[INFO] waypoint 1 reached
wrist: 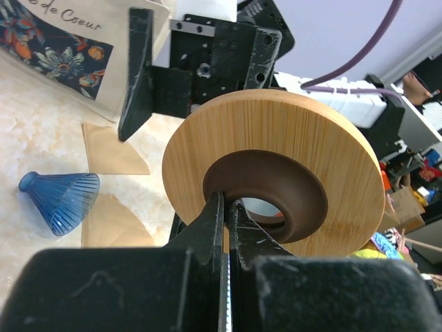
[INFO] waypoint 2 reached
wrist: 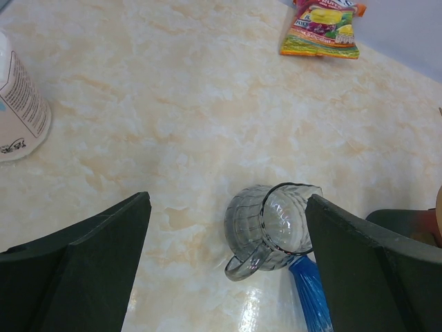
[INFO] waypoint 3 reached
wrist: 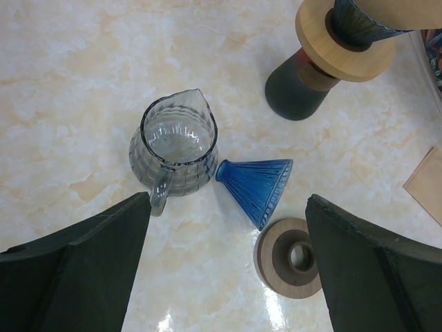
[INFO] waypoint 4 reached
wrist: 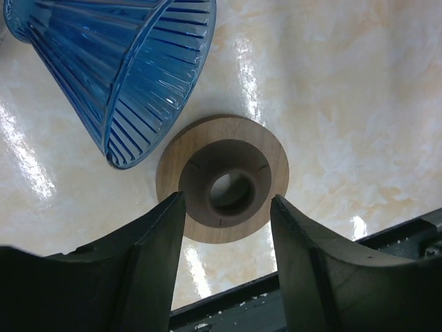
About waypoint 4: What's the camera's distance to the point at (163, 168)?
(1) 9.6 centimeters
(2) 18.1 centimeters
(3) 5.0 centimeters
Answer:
2
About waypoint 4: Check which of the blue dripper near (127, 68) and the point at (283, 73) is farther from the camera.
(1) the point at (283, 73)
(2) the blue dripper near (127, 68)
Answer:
1
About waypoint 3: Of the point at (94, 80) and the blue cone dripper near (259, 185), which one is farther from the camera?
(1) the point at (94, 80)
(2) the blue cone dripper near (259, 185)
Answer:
1
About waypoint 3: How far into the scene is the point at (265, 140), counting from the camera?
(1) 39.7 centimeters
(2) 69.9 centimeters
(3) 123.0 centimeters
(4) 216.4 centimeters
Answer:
1
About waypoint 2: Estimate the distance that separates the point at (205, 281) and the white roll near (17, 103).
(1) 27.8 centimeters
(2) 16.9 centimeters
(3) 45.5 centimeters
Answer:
1
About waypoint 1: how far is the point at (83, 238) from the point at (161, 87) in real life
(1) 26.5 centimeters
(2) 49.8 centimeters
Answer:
1
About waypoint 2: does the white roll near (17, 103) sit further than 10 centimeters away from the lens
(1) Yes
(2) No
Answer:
1
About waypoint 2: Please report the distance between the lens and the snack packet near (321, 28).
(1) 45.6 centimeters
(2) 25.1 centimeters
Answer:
1
